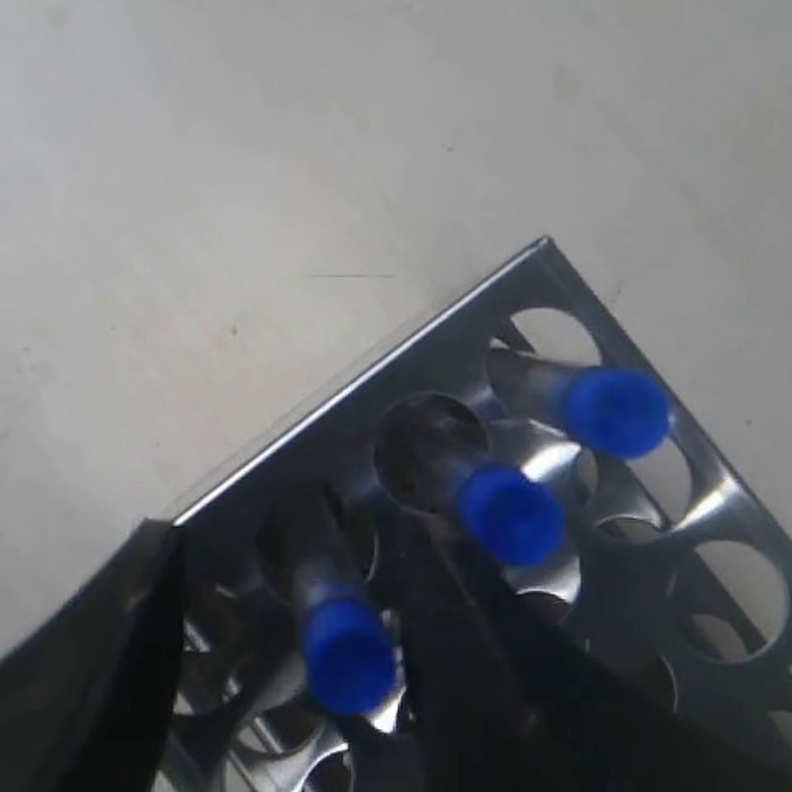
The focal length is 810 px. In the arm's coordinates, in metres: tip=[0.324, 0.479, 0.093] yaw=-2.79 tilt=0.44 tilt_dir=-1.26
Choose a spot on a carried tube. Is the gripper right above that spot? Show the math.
Carried tube: at (347, 650)
Going straight down, the gripper lands at: (297, 578)
Error right in the image ≈ 0.006 m
Error up in the image ≈ -0.004 m
Image right, in the arm's axes = (cos(yaw), sin(yaw)) = (cos(-2.79), sin(-2.79)) = (-0.939, -0.344)
Image up, in the arm's axes = (-sin(yaw), cos(yaw)) = (0.344, -0.939)
Move = error right × image right + error up × image up = 0.006 × (-0.939, -0.344) + (-0.004) × (0.344, -0.939) = (-0.007, 0.002) m
Goal = tip + move = (0.324, 0.479) + (-0.007, 0.002) = (0.317, 0.481) m
Length of the move = √((-0.007)² + 0.002²) = 0.007 m
Lined up (within 0.02 m)? 0.007 < 0.02, so yes
